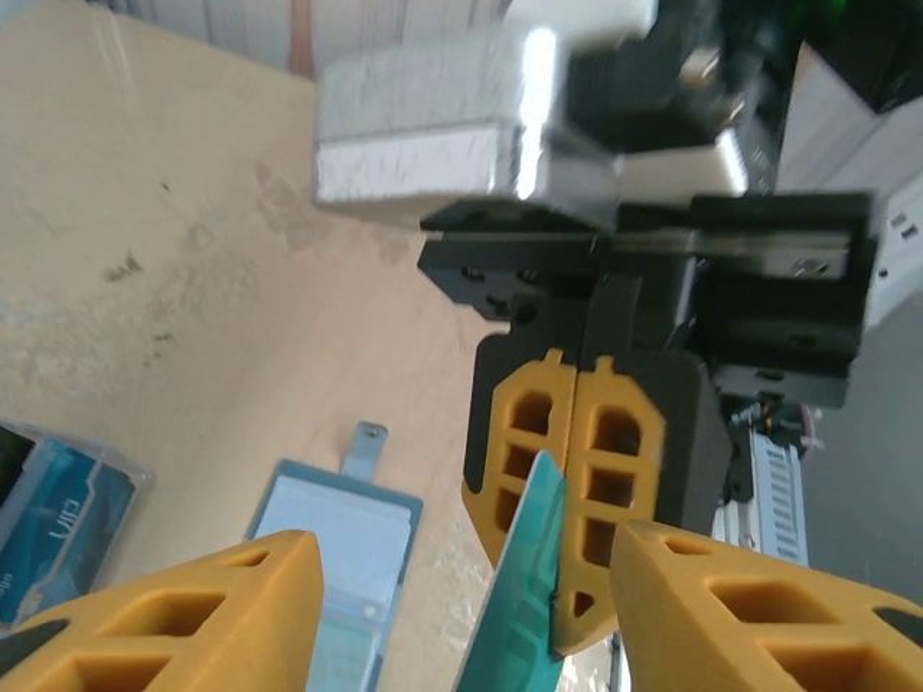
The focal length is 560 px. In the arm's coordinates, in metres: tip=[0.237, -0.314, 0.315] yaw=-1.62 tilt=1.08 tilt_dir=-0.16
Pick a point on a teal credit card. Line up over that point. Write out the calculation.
Teal credit card: pixel (511, 656)
Where the gripper would land: (354, 683)
Offset right in the image: about 0.017 m
Offset up in the image: about -0.012 m, ignoring height (the point only appears above the landing spot because of the viewpoint)
Image right, in the arm's axes = (cos(yaw), sin(yaw)) = (cos(-1.62), sin(-1.62)) = (-0.049, -0.999)
Image up, in the arm's axes = (-sin(yaw), cos(yaw)) = (0.999, -0.049)
Move = offset right * image right + offset up * image up = 0.017 * (-0.049, -0.999) + (-0.012) * (0.999, -0.049) = (-0.013, -0.016) m
New position = tip + move = (0.237, -0.314) + (-0.013, -0.016) = (0.224, -0.330) m
Distance to move = sqrt((-0.013)^2 + (-0.016)^2) = 0.021 m
Lined up already (within 0.02 m)? 0.021 >= 0.02, so no
